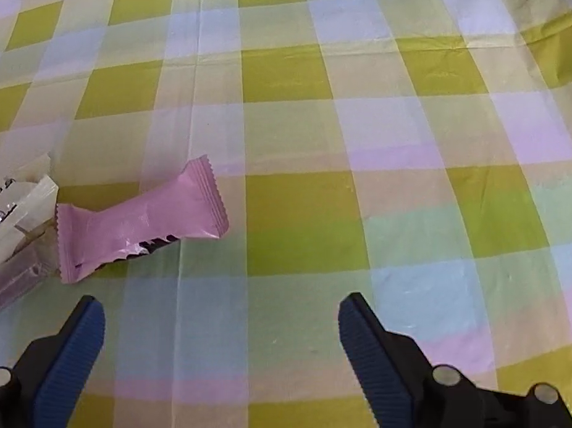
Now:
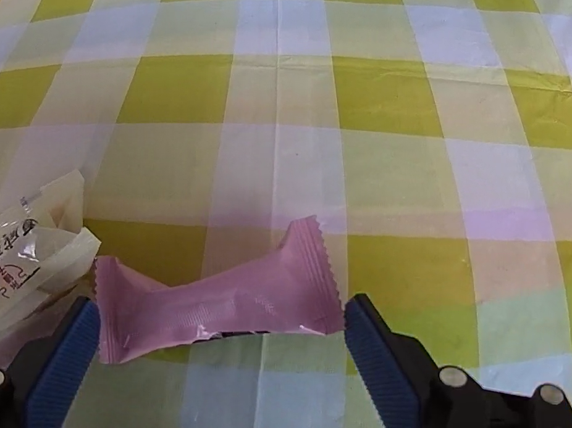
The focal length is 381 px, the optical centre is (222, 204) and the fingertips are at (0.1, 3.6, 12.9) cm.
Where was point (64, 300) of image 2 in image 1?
[35, 241]
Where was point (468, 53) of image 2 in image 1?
[362, 31]
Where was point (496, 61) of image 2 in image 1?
[388, 33]
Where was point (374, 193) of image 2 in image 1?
[270, 145]
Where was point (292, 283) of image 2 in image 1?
[191, 201]
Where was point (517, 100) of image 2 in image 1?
[406, 62]
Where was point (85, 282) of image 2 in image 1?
[51, 226]
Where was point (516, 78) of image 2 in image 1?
[407, 44]
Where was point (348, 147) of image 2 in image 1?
[250, 114]
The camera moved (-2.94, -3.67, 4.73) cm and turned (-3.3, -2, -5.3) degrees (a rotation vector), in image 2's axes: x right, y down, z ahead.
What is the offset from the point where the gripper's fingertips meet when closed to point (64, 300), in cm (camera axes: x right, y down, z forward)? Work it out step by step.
Match in image 1: (35, 241)
Lens distortion: large, but it mostly cancels out here
Corrected for the turn = (35, 241) rotated by (3.3, 2, 5.3) degrees = (50, 202)
Disparity in y = 202 - 300 = -98 px
Pixels from centre = 202 - 204 = -2 px
Depth = (focal length * move down - pixels from centre * move ahead) / disparity = (381 * (-3.67) - (-2) * 4.73) / (-98) = (-1398.27 - (-9.46)) / (-98) = -1388.81 / (-98) = 14.2 cm
Right of the camera ≈ -6.4 cm
Down from the camera ≈ 3.9 cm
Offset = (right, down, depth) - fingertips = (-6.4, 3.9, 14.2) - (0.1, 3.6, 12.9) = (-6.5, 0.3, 1.3) cm
Between the fingers? no
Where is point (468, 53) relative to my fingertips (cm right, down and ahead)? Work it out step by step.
Match in image 1: (362, 31)
Lens distortion: too large to triangulate
Depth by eye ≈ 18.5 cm
Right of the camera ≈ 15.1 cm
Down from the camera ≈ -9.2 cm
Offset = (right, down, depth) - fingertips = (15.1, -9.2, 18.5) - (0.1, 3.6, 12.9) = (15.0, -12.8, 5.6) cm
Between the fingers? no
